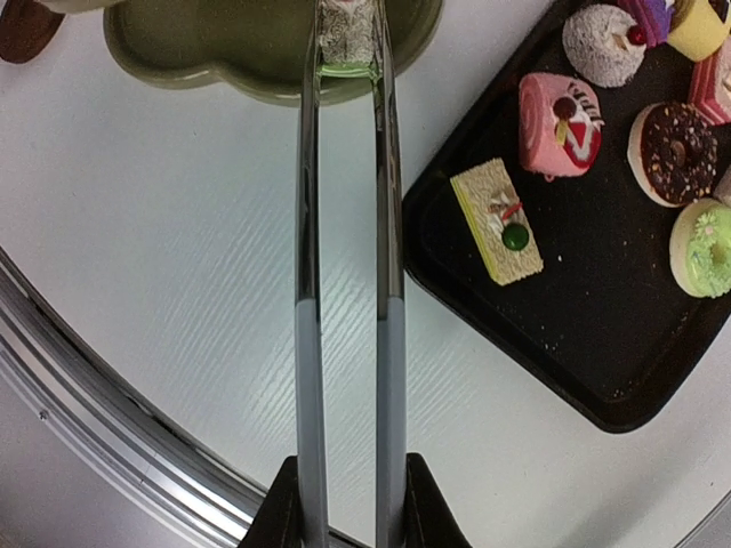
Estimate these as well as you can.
[request] is the black tray at (514, 331) nearer to camera compared to the yellow cake at (497, 219)
[reply] No
[request] Give me the depth of the spot at pixel (668, 343). I need it in m. Just the number.
[reply] 0.228
[request] Estimate how far from the lens the chocolate doughnut at (674, 138) is. I need it in m. Just the number.
[reply] 0.180
[request] distance from camera to the white cake at (603, 43) in m? Just the number.
[reply] 0.171
[request] Is the spot at pixel (97, 437) nearer to the camera than the pink roll at (556, 110), or the other way round?
[reply] pink roll at (556, 110)
[request] What's the distance from my viewpoint to the spot at pixel (411, 307) in m? Just the number.
[reply] 0.244
